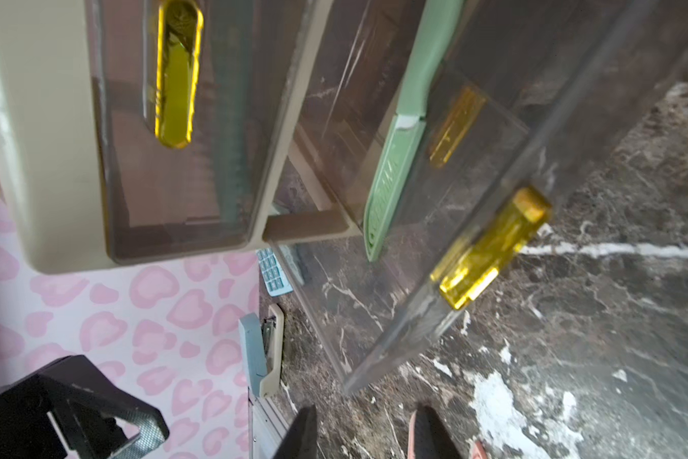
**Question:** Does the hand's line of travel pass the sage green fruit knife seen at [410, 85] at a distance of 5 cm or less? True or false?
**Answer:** false

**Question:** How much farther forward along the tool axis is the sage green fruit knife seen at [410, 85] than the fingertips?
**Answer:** Roughly 125 mm ahead of the tips.

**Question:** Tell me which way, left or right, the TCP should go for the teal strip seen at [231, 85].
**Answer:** Looks like left.

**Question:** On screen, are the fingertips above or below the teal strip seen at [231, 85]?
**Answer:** In the image, the fingertips are below the teal strip seen at [231, 85].

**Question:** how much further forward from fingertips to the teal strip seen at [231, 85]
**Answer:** About 78 mm along the axis.

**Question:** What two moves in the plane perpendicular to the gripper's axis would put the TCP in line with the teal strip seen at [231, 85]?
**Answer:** It's 51 mm to the left and 76 mm up in the gripper's frame.

